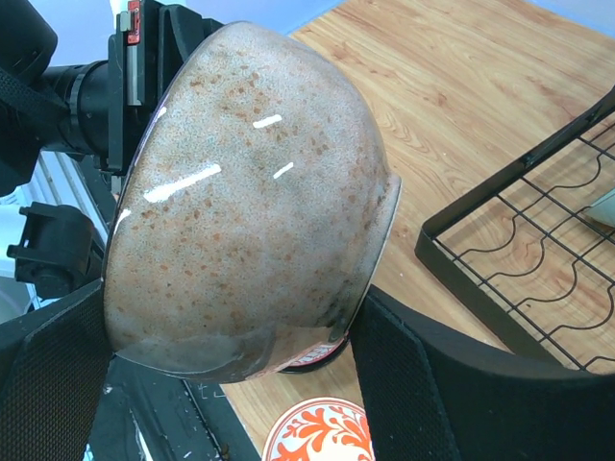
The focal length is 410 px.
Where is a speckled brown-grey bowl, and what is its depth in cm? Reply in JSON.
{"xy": [257, 206], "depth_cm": 9.9}
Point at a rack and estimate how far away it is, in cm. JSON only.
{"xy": [551, 274], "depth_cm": 42.8}
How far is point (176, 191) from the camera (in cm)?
9.7
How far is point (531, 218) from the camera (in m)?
0.463
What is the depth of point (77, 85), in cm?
23.5
